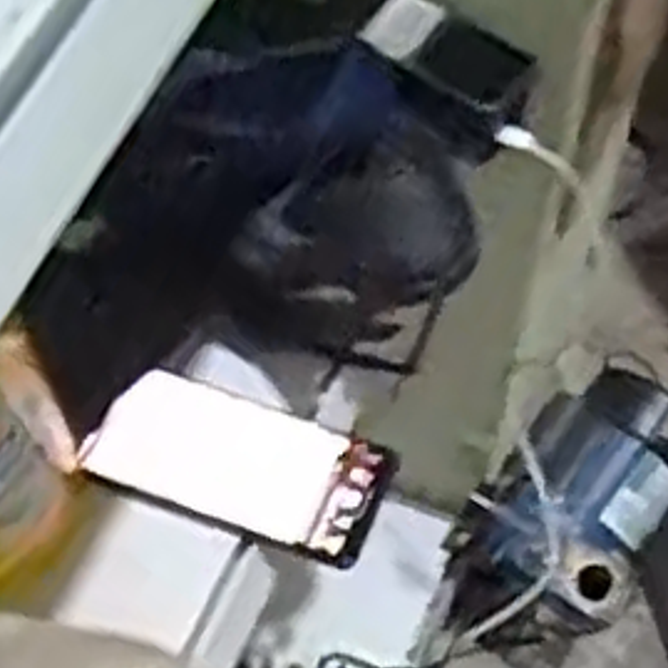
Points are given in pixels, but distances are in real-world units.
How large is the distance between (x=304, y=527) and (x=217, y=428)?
0.074m

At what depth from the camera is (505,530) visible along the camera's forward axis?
48.73 inches

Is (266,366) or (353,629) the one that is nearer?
(266,366)

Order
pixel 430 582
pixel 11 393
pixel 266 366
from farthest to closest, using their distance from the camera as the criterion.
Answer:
pixel 430 582 > pixel 266 366 > pixel 11 393

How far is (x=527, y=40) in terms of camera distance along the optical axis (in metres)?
0.872

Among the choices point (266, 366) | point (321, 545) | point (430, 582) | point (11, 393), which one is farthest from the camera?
point (430, 582)

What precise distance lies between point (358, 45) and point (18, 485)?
320 millimetres

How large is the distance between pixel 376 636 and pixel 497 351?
27.3cm

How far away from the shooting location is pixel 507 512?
1.233m

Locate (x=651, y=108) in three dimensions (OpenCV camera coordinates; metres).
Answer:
(0.314, -0.222, 1.497)

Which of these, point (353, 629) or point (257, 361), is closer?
point (257, 361)

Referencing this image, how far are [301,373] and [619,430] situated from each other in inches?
23.58

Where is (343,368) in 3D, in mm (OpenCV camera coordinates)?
(5, 19, 782)

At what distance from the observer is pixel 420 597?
125.4 centimetres

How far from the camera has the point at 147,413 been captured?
0.751 m

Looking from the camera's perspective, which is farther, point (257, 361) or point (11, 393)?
point (257, 361)

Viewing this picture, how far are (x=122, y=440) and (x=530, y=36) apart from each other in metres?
0.344

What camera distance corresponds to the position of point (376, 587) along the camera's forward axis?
1.255m

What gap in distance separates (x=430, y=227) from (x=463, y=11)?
15.6 centimetres

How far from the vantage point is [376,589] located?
4.120 ft

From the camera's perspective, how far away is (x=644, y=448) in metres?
1.315

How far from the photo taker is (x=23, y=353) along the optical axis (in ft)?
2.093

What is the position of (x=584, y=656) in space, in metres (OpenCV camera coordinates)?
(0.230, 0.296, 1.330)
